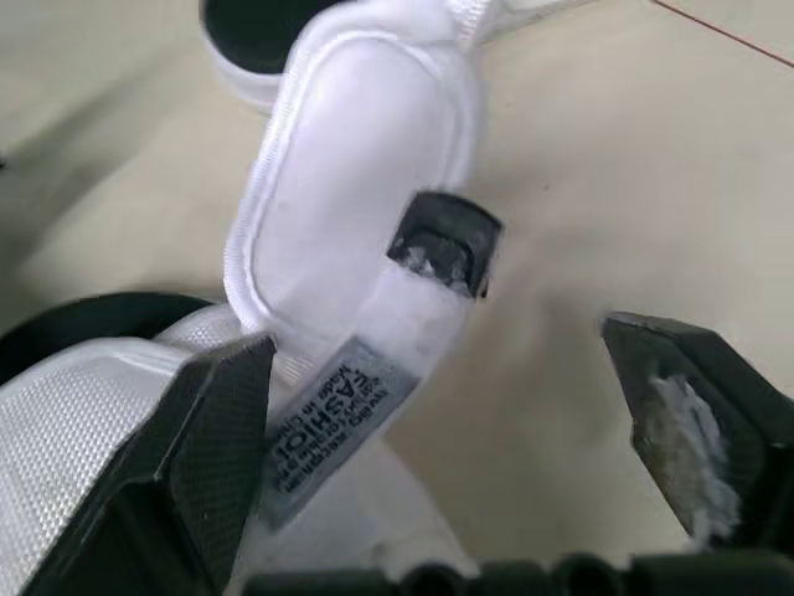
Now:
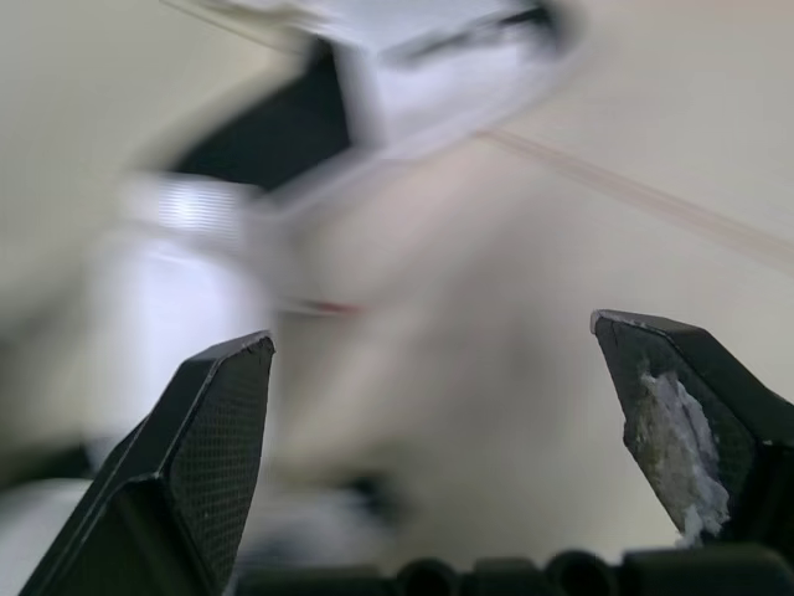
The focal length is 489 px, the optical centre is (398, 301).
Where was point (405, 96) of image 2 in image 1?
out of view
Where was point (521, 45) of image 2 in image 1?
out of view
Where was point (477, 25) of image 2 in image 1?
out of view
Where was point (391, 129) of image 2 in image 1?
out of view
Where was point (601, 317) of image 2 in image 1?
on the gripper
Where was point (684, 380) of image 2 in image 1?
on the gripper
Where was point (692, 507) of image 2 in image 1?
on the gripper
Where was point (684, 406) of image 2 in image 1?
on the gripper
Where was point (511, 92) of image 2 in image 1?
out of view
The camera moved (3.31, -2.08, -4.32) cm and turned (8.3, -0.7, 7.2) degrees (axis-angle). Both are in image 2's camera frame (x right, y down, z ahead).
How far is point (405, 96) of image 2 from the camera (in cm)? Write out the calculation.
Same point in image 1: out of view, so can't triangulate
Estimated depth ~ 22.4 cm
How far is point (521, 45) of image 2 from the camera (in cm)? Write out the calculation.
Same point in image 1: out of view, so can't triangulate
Estimated depth ~ 22.9 cm
